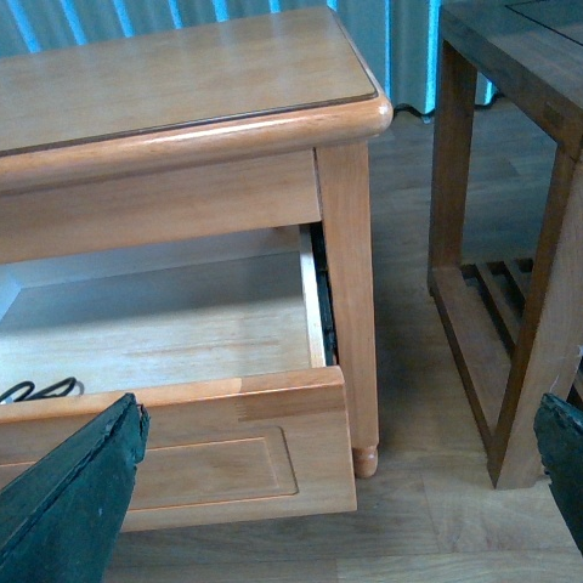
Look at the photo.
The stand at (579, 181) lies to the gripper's right.
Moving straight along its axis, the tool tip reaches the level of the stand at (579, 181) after 253 mm.
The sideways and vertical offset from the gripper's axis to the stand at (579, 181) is 193 mm to the right and 27 mm down.
